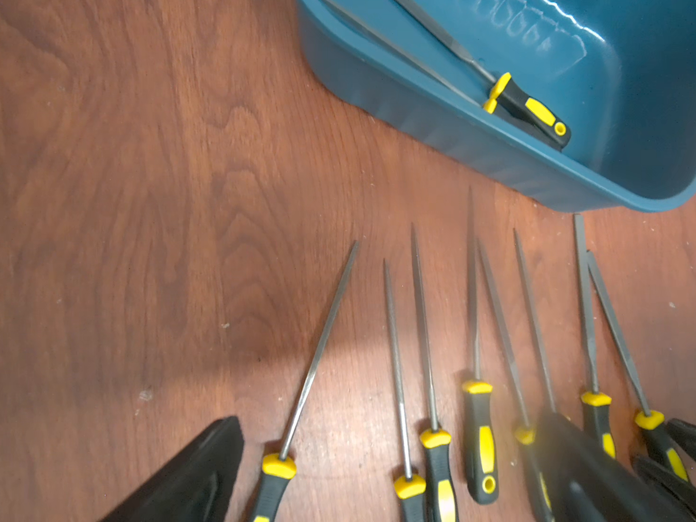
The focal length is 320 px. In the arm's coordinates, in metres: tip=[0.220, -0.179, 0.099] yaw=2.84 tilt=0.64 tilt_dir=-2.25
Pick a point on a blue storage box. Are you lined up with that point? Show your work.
Blue storage box: at (605, 30)
Going straight down, the gripper lands at: (349, 356)
Error right in the picture: about 0.184 m
Error up in the picture: about 0.214 m
Picture right, in the arm's axes = (cos(yaw), sin(yaw)) = (cos(2.84), sin(2.84)) = (-0.955, 0.297)
Picture up, in the arm's axes = (-sin(yaw), cos(yaw)) = (-0.297, -0.955)
Move = error right * picture right + error up * picture up = 0.184 * (-0.955, 0.297) + 0.214 * (-0.297, -0.955) = (-0.239, -0.150) m
Goal = tip + move = (0.220, -0.179) + (-0.239, -0.150) = (-0.019, -0.329) m
Length of the move = sqrt((-0.239)^2 + (-0.150)^2) = 0.282 m
Lined up (within 0.02 m)? 0.282 >= 0.02, so no
